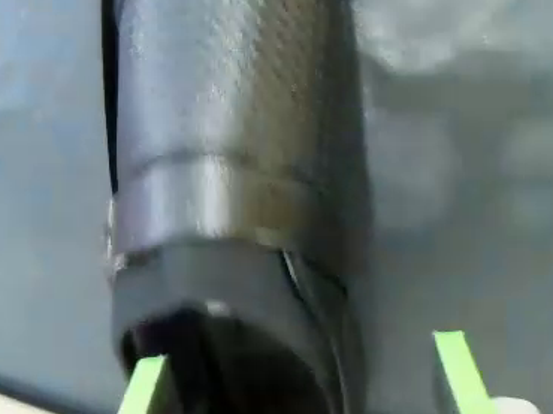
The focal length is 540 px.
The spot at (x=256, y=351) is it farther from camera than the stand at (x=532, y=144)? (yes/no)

No.

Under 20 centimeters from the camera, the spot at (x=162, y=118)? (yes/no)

Yes.

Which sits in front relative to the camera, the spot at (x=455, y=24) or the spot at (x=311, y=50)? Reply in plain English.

Looking at the spot at (x=455, y=24) and the spot at (x=311, y=50), the camera sits closer to the spot at (x=311, y=50).

